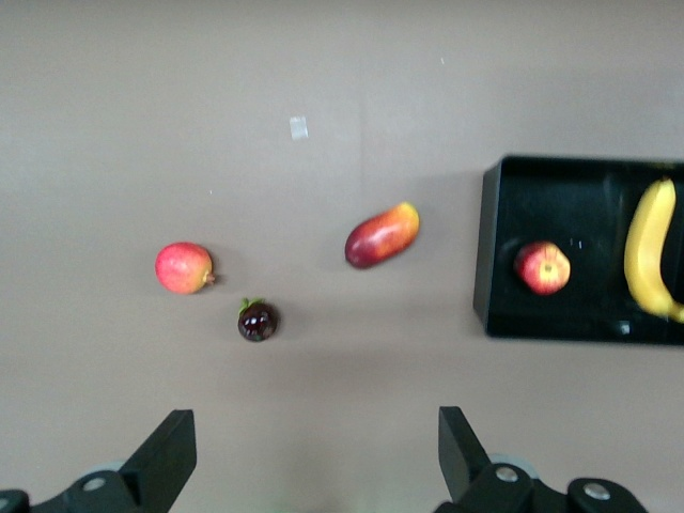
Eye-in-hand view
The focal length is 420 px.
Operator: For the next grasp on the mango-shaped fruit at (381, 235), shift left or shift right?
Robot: My answer: right.
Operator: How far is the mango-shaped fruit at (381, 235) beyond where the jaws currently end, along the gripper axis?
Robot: 42 cm forward.
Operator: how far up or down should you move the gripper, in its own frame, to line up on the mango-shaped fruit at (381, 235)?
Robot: You'd move 6 cm up.
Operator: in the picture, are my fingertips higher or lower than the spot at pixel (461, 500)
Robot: In the picture, the fingertips appear higher than the spot at pixel (461, 500).
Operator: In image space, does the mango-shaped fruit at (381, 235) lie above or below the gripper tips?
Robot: In the photo, the mango-shaped fruit at (381, 235) is above the gripper tips.
